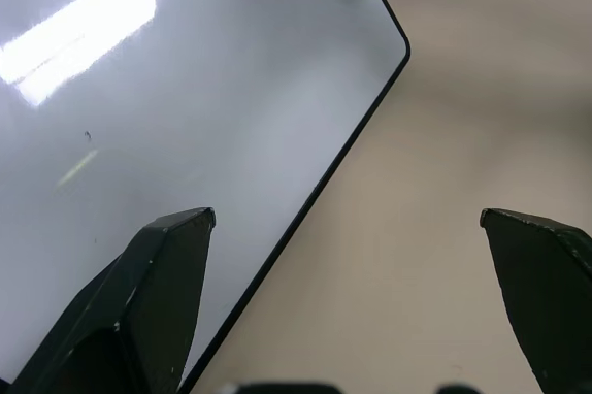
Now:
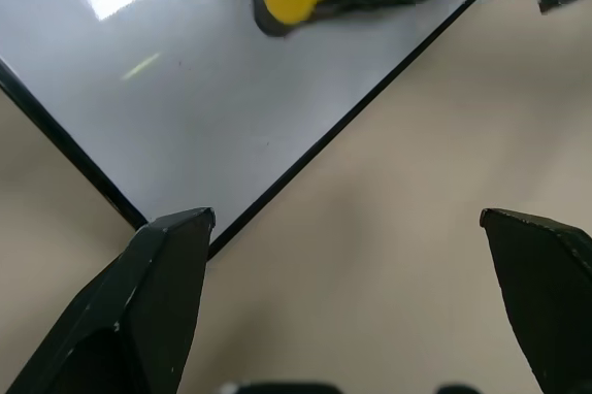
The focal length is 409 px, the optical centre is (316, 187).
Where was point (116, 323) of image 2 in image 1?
on the gripper
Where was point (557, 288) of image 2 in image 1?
on the gripper
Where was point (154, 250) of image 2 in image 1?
on the gripper
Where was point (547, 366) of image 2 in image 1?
on the gripper
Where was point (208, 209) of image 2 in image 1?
on the gripper
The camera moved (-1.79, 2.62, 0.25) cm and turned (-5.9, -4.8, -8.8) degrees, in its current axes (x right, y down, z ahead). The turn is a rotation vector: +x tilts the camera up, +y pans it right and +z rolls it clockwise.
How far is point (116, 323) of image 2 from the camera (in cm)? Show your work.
Match in image 1: it moves with the camera, so can't triangulate
Depth ≈ 5.8 cm
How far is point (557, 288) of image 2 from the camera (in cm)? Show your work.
Match in image 1: it moves with the camera, so can't triangulate
Depth ≈ 7.4 cm
